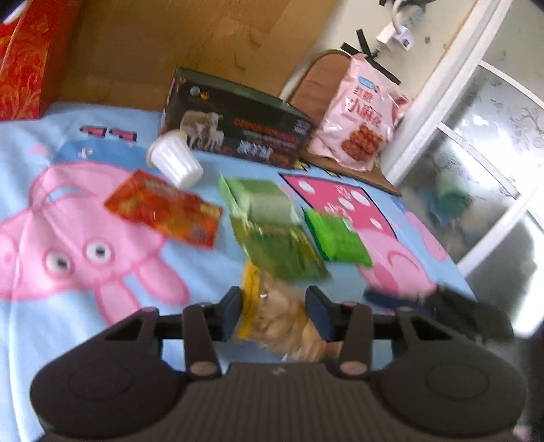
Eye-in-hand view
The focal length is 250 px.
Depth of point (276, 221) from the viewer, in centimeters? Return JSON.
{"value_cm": 23.6}
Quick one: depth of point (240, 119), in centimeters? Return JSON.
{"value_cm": 28.3}
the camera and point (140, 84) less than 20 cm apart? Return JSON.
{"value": false}
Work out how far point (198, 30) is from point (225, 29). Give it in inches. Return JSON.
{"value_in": 1.7}
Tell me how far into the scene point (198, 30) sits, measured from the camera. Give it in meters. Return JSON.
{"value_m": 0.289}
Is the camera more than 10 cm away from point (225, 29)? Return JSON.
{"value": true}
